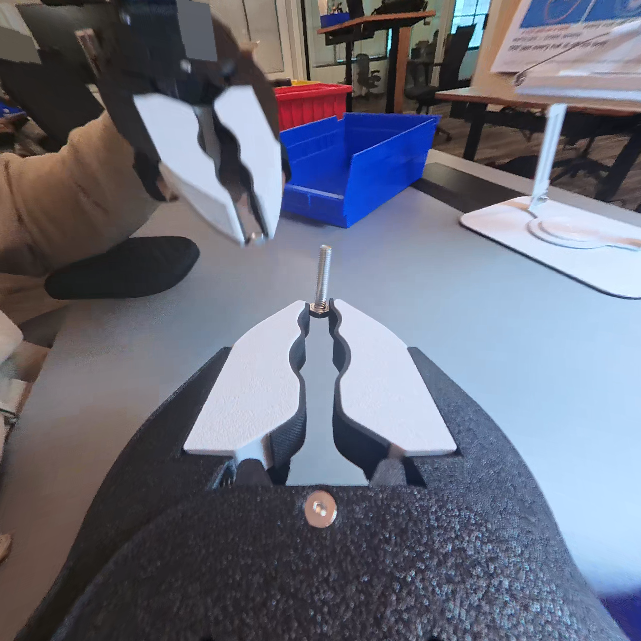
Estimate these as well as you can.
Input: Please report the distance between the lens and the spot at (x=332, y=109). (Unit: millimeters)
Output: Estimated at 784 mm.
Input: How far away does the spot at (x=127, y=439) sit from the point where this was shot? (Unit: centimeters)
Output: Close to 20.0 cm.
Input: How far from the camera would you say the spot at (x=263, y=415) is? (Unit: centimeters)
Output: It's 7.1 cm away.
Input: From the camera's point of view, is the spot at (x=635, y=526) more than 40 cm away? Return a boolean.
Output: False
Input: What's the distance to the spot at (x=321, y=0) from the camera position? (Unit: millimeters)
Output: 2843 mm from the camera.
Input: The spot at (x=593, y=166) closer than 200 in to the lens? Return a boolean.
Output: True
